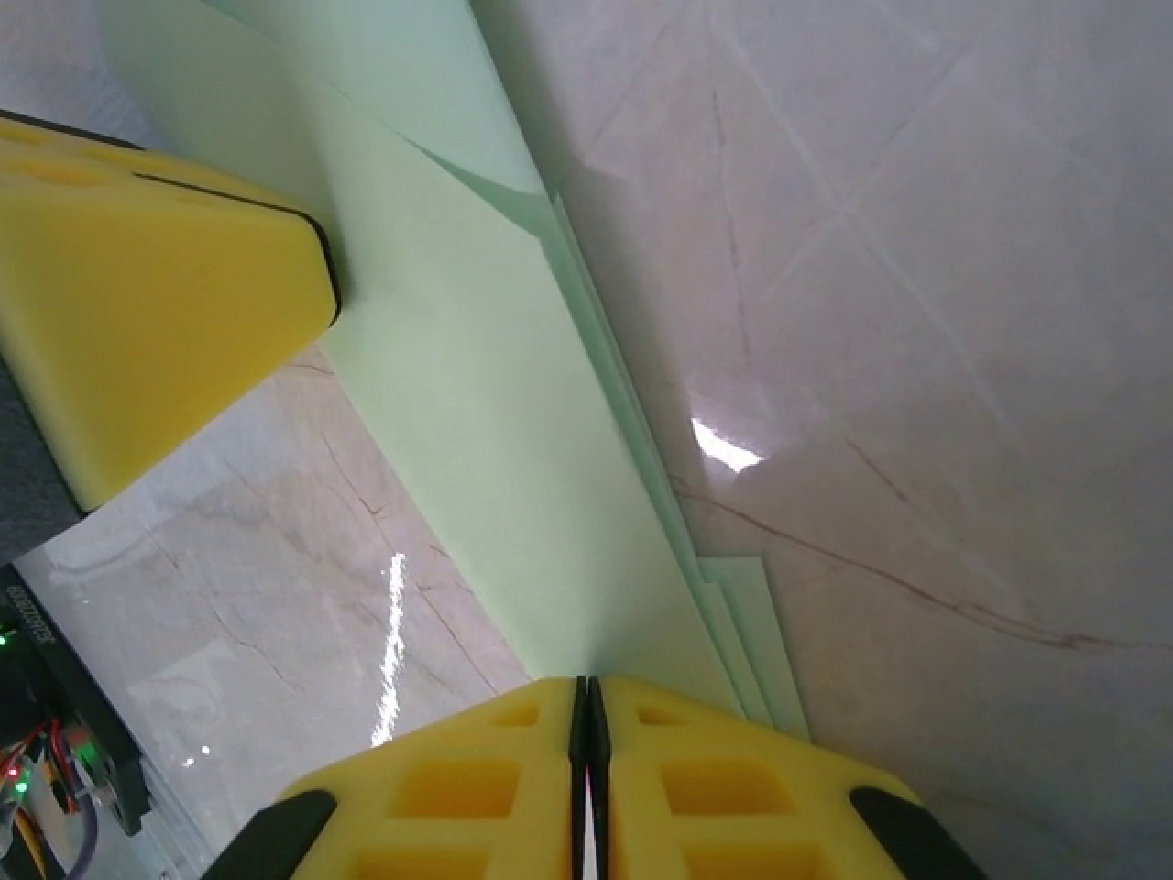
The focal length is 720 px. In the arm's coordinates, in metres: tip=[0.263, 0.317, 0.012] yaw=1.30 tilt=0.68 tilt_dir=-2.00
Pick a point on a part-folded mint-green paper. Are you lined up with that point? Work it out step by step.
Part-folded mint-green paper: pixel (363, 109)
Spot straight below the gripper: (600, 704)
Gap right in the picture ≈ -0.030 m
Gap up in the picture ≈ 0.074 m
Picture right, in the arm's axes = (cos(yaw), sin(yaw)) = (cos(1.30), sin(1.30)) = (0.267, 0.964)
Picture up, in the arm's axes = (-sin(yaw), cos(yaw)) = (-0.964, 0.267)
Move = gap right × picture right + gap up × picture up = -0.030 × (0.267, 0.964) + 0.074 × (-0.964, 0.267) = (-0.079, -0.009) m
Target = tip + move = (0.263, 0.317) + (-0.079, -0.009) = (0.184, 0.308) m
Distance to move = √((-0.079)² + (-0.009)²) = 0.080 m
Lined up (within 0.02 m)? 0.080 ≥ 0.02, so no
